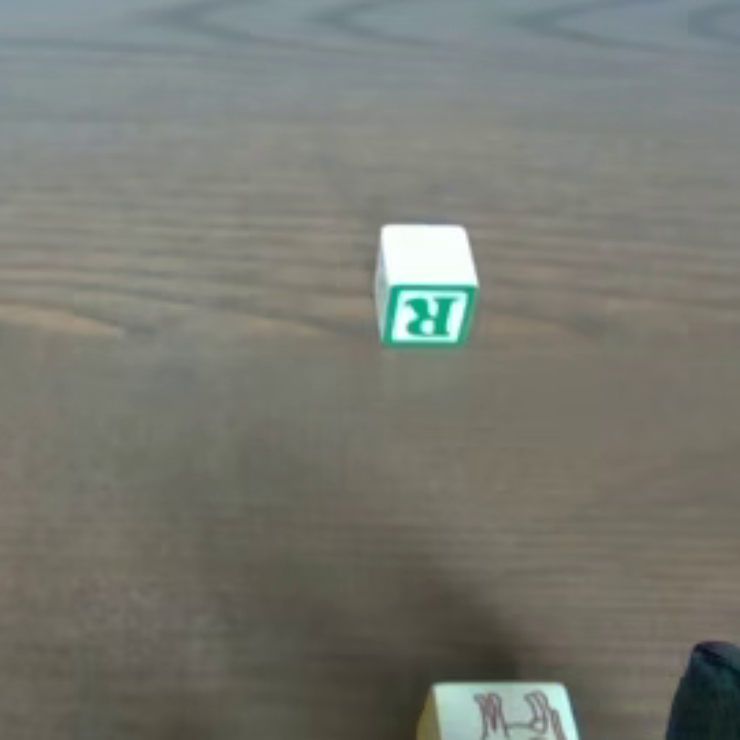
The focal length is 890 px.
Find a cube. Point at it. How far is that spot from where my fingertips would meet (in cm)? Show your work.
Where the fingertips would meet: at (247, 686), depth ≈ 9.5 cm
Cube: at (428, 286), depth ≈ 29.5 cm
Forward = object depth − fingertip depth = 29.5 − 9.5 = 20.0 cm
Right of the fingertips ≈ 5.8 cm
Down from the fingertips ≈ -6.2 cm
Total distance = √(forward² + right² + down²) = √(20.0² + 5.8² + (-6.2)²) = 21.7 cm
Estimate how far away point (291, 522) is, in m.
0.264
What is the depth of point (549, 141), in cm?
40.9
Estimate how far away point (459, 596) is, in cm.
24.8
